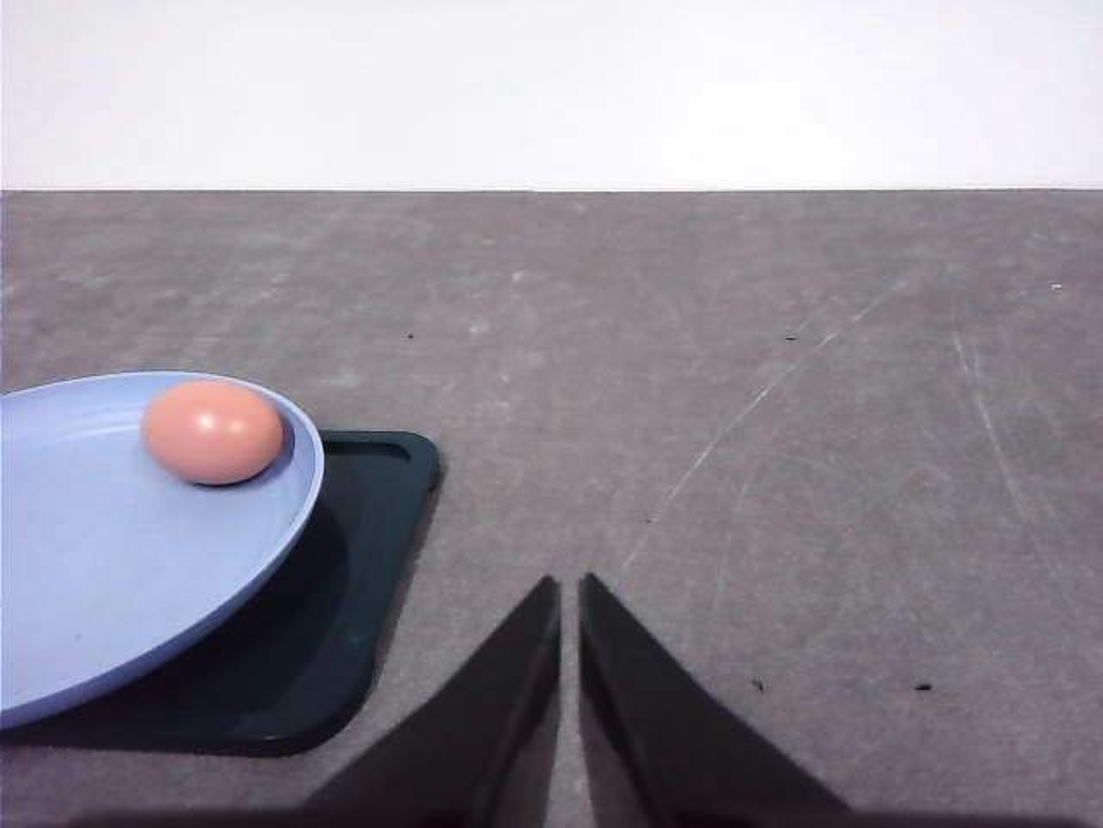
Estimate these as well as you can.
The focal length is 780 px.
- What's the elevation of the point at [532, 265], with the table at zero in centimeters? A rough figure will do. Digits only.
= 0
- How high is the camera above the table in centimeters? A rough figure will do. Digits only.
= 21
